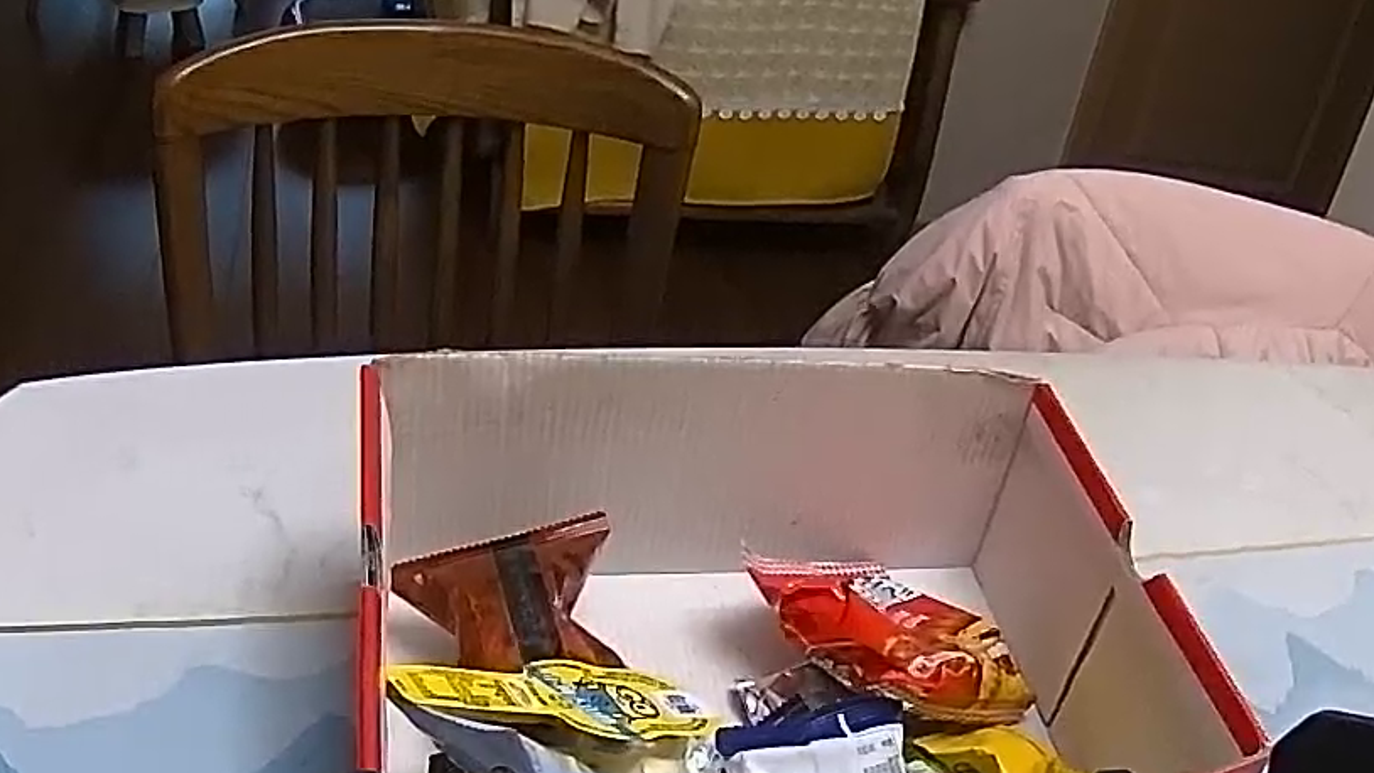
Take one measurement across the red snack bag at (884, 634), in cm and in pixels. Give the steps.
Actual size ≈ 12.6 cm
Opposite edges: (749, 567), (1028, 707)
Size in pixels = √((1028 − 749)² + (707 − 567)²) = 312 px
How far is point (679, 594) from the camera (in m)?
0.54
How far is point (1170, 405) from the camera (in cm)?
75.5
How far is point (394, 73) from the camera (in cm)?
96.1
